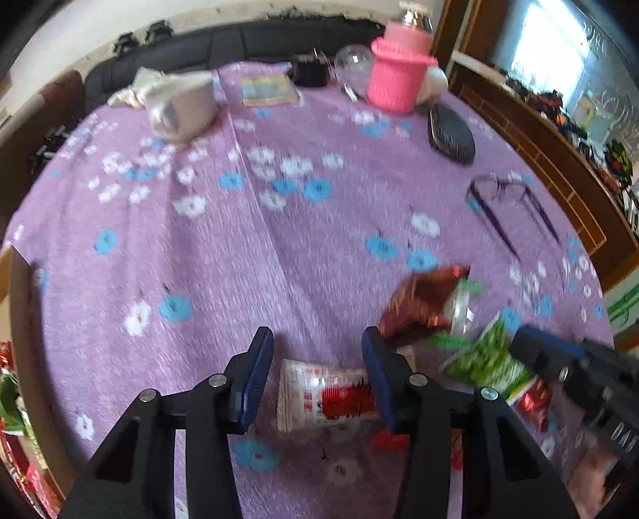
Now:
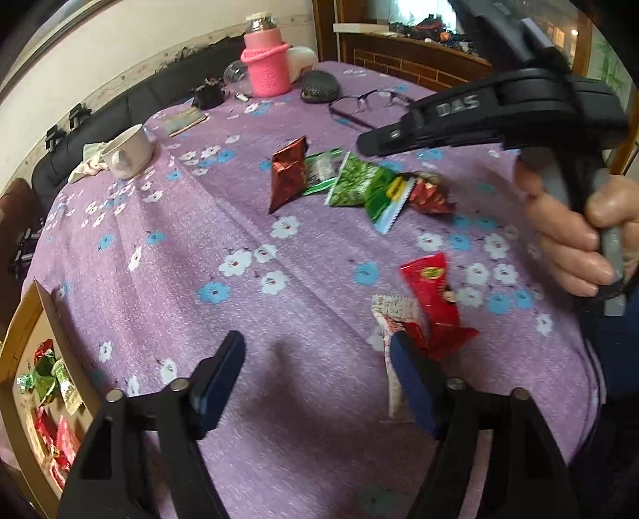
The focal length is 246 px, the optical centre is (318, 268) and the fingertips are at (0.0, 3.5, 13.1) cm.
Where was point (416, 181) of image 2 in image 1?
[536, 383]
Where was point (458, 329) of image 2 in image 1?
out of view
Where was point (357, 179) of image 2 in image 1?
[496, 375]
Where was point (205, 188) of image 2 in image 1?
[276, 246]
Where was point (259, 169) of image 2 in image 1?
[365, 249]
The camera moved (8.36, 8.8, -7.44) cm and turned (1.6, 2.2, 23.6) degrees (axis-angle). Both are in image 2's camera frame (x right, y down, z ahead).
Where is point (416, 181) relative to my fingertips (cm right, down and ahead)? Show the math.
Same point in image 1: (536, 383)
Lens distortion: too large to triangulate
Depth ≈ 18.1 cm
Right of the camera ≈ 8.1 cm
Down from the camera ≈ -7.1 cm
From the fingertips = (right, down, depth) − fingertips = (8.1, -7.1, 18.1) − (0.0, 3.5, 13.1) = (8.1, -10.6, 5.0) cm
If I closed now, would that point be between the fingertips? no
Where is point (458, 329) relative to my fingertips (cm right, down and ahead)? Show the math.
Same point in image 1: out of view, so can't triangulate
Depth ≈ 12.9 cm
Right of the camera ≈ 8.6 cm
Down from the camera ≈ 3.7 cm
From the fingertips = (right, down, depth) − fingertips = (8.6, 3.7, 12.9) − (0.0, 3.5, 13.1) = (8.6, 0.2, -0.2) cm
If I closed now, would that point be between the fingertips? no
